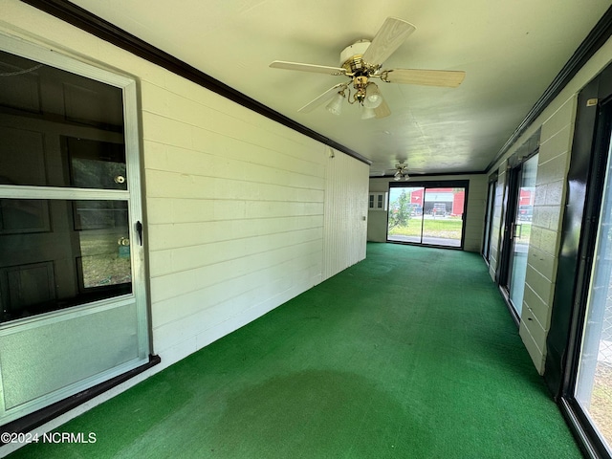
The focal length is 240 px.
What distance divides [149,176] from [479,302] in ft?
14.4

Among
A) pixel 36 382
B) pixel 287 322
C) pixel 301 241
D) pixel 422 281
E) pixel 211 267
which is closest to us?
pixel 36 382

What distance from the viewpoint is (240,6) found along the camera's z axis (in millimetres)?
1387

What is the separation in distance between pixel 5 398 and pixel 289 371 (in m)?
1.70

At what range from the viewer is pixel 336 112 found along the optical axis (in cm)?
215

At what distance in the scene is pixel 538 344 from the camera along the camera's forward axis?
2109mm

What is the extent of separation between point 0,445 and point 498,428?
288cm

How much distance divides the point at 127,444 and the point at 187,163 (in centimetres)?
195

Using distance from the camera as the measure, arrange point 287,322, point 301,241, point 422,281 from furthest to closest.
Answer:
point 422,281, point 301,241, point 287,322

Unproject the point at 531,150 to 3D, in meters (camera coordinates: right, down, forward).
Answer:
(2.66, -0.93, 2.88)

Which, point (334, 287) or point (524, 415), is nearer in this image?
point (524, 415)

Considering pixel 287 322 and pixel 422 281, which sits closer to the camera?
pixel 287 322

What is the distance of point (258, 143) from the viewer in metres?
2.84

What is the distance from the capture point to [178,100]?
2025 mm

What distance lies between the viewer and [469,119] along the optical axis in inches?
121

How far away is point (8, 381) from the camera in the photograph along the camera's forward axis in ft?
4.47

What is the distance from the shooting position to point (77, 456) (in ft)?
4.45

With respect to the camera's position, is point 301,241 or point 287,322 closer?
point 287,322

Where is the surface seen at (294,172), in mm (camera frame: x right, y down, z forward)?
(-171, -816, 3502)

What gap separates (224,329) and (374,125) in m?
3.24

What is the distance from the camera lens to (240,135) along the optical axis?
8.53ft

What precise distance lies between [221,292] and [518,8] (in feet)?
9.90

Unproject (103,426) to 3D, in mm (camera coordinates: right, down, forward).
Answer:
(-1275, 1239, 1539)
